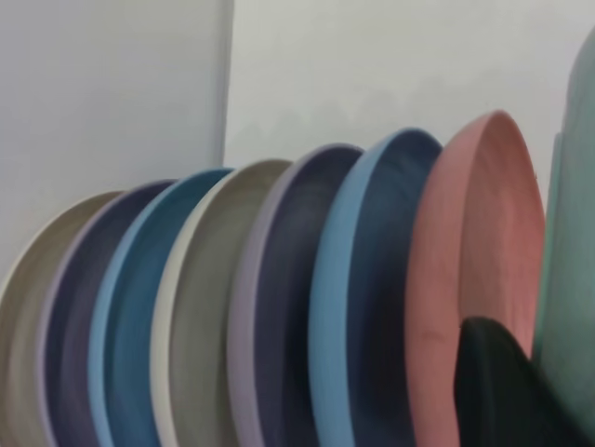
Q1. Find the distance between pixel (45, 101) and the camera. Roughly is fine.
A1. roughly 37 cm

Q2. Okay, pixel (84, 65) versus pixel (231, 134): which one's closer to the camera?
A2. pixel (84, 65)

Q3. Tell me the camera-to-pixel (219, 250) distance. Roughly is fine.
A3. roughly 26 cm

